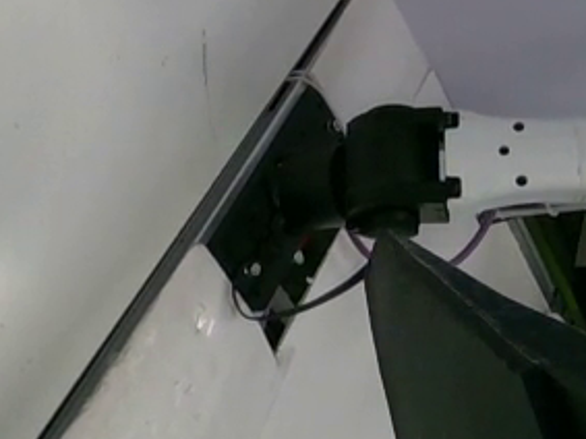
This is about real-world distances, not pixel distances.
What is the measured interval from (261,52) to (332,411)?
29.6cm

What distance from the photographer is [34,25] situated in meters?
0.472

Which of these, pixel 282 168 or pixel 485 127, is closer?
pixel 485 127

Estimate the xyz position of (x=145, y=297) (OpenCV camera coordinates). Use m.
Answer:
(-0.096, 0.050, 0.528)

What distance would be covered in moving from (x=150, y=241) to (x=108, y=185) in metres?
0.049

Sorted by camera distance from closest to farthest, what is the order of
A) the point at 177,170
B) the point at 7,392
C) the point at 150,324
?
the point at 7,392
the point at 150,324
the point at 177,170

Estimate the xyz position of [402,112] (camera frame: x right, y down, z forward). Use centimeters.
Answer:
(7.2, -7.2, 55.3)

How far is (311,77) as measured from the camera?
693mm

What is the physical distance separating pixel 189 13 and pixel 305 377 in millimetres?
298

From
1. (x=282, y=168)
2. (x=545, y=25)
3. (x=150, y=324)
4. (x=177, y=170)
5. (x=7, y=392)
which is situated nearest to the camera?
(x=7, y=392)

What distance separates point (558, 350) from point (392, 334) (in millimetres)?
46

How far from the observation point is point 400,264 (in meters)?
0.133

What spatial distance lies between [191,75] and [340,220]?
15.1cm

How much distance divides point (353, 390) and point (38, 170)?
36.0 centimetres

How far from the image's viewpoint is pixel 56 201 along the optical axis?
0.475 metres

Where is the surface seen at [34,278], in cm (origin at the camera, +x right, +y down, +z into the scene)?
(-14.9, 3.4, 45.7)

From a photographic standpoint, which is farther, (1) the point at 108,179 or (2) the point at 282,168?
(2) the point at 282,168

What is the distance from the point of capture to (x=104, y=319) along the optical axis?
0.497 meters

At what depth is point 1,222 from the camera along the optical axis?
0.441 meters

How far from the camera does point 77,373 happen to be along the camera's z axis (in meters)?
0.476

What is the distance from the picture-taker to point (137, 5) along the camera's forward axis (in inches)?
21.50

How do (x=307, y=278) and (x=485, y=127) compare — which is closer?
(x=485, y=127)

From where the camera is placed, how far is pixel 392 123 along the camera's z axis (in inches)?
21.71
